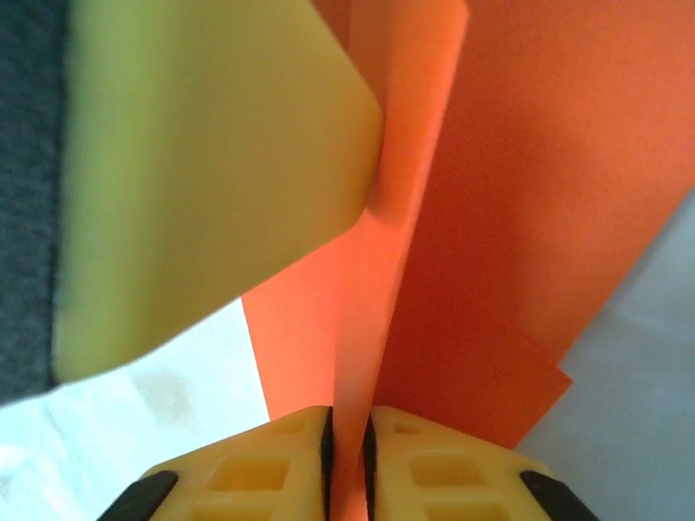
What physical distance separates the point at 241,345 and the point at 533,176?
8.0cm

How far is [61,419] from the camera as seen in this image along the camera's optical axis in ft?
0.514

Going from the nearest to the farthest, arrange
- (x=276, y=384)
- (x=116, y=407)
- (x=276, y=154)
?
(x=276, y=154)
(x=276, y=384)
(x=116, y=407)

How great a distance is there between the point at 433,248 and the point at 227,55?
0.193ft

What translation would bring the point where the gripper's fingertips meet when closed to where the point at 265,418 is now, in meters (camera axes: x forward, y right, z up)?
(0.017, -0.022, -0.004)

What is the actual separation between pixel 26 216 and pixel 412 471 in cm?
6.4

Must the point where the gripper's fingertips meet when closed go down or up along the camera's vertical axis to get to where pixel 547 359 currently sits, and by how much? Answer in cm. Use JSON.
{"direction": "up", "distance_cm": 1.8}

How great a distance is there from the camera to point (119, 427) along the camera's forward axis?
140 mm

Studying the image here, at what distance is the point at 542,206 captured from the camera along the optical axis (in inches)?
2.86

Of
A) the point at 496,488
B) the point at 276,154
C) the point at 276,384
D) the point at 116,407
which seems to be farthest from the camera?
the point at 116,407

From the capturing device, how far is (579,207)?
0.231 feet

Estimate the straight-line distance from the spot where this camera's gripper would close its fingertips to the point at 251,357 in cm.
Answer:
3.3

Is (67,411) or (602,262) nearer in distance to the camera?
(602,262)

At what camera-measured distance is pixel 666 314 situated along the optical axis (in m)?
0.068

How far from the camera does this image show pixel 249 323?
0.359ft

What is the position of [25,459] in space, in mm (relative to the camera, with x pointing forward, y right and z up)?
(172, -131, -79)

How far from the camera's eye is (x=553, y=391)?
76mm

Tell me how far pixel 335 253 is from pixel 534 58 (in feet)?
0.172

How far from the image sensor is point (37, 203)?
26 millimetres

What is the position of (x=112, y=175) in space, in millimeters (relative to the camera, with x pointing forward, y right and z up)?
(27, -15, 6)

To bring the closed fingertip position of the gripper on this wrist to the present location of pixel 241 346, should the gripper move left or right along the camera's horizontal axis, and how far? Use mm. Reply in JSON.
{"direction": "left", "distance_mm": 28}

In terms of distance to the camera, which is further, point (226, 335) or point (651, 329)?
point (226, 335)

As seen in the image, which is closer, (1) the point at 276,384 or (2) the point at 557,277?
(2) the point at 557,277

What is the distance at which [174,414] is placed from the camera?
12.7cm

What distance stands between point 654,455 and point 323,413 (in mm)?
58

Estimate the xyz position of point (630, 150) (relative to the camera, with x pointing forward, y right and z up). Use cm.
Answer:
(6.6, 4.4, 1.8)

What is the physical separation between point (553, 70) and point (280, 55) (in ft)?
0.175
